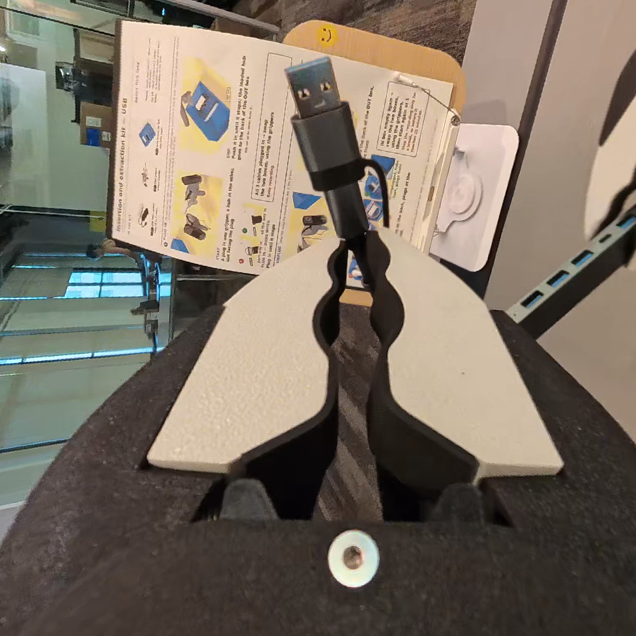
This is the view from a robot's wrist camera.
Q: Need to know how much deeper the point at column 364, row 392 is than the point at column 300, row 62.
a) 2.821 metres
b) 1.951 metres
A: b) 1.951 metres
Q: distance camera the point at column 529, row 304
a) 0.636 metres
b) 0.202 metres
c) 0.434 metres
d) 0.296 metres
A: b) 0.202 metres
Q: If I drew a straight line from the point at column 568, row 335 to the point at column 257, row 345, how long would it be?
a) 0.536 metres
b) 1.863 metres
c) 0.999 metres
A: a) 0.536 metres
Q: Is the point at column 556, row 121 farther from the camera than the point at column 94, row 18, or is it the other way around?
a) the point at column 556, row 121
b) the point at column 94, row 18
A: b) the point at column 94, row 18
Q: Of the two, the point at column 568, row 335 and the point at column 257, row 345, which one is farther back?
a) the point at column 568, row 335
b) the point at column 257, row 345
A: a) the point at column 568, row 335
